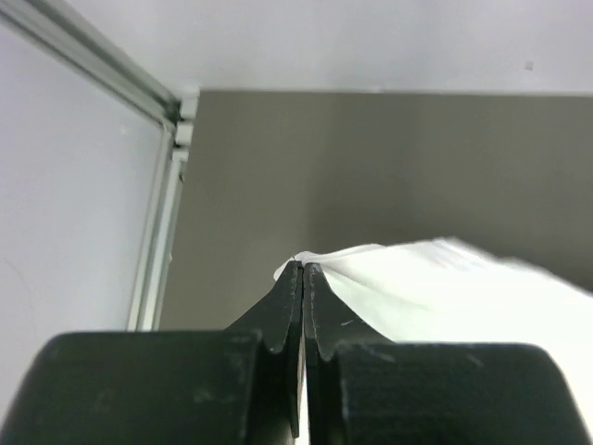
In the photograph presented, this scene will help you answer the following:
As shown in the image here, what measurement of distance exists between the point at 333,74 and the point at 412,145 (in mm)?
91

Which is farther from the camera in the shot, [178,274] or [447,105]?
[178,274]

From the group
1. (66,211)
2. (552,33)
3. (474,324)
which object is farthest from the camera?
(66,211)

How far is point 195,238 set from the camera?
340mm

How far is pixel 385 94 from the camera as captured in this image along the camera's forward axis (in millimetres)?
320

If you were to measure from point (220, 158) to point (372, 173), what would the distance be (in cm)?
14.4

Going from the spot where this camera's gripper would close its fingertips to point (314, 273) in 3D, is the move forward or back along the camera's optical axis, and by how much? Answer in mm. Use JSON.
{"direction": "back", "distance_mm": 22}

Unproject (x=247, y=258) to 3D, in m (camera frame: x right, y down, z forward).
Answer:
(-0.048, 0.031, 0.325)

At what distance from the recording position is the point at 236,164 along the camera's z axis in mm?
342

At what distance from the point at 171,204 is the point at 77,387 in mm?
364

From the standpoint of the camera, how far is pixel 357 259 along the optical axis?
279 millimetres

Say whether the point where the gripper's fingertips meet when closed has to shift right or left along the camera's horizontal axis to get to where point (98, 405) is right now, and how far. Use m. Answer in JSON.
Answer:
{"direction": "left", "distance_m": 0.018}

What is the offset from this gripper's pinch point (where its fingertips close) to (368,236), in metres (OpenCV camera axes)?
(0.055, -0.008, 0.155)

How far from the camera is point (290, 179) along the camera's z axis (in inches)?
12.90

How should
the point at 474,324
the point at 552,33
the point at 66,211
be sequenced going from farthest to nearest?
the point at 66,211
the point at 474,324
the point at 552,33

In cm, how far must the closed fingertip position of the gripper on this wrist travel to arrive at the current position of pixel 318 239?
16.5

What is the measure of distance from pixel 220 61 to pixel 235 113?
0.169 ft

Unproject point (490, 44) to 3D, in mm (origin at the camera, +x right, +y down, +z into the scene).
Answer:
(129, -121, 243)

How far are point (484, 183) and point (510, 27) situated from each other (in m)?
0.113

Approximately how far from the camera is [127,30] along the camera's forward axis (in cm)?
28.6

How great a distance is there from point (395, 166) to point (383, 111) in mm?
51

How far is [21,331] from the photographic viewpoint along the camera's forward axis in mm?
281

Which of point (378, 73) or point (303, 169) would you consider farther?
point (303, 169)

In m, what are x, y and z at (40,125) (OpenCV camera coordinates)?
(-0.201, -0.075, 0.276)

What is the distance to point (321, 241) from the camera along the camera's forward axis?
0.313 m

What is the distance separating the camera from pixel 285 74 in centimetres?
32.0
